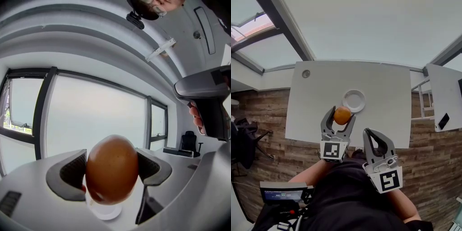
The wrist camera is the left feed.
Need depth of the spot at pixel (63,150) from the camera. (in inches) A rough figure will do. Somewhere near 25 in.
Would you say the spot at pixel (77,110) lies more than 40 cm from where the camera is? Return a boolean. true
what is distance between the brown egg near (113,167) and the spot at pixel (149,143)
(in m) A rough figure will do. Straight line: 1.43 m.
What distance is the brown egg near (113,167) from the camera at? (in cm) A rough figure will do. Its depth is about 6 cm.
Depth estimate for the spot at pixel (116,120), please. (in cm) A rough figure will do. Looks like 101 cm.
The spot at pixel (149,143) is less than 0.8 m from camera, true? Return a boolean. false
